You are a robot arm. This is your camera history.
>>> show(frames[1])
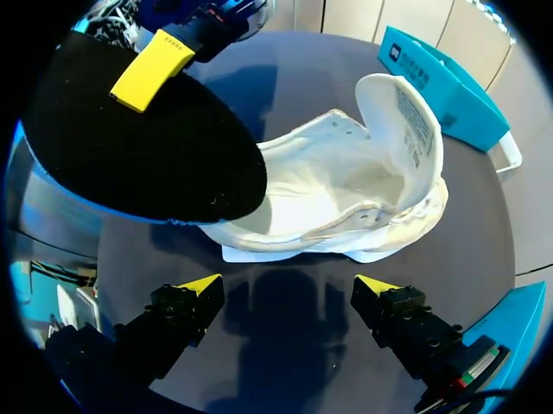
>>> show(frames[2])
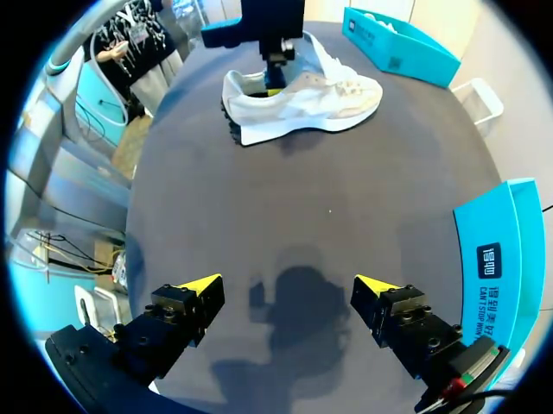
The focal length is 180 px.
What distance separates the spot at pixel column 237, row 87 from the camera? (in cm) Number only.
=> 20.0
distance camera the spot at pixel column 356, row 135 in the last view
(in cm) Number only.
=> 28.3
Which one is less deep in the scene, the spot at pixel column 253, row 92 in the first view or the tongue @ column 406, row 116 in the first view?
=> tongue @ column 406, row 116 in the first view
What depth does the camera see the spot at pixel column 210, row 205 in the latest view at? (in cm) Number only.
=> 26.6
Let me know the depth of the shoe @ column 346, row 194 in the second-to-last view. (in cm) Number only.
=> 17.5
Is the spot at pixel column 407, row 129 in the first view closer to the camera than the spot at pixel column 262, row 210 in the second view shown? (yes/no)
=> yes
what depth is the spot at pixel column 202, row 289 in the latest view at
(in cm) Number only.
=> 8.0
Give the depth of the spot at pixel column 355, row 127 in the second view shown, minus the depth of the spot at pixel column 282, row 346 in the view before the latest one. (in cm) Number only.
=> 12.7
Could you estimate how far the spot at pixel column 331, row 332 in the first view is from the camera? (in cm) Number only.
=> 16.6
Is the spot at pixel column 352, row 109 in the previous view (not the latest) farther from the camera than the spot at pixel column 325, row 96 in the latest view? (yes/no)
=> yes
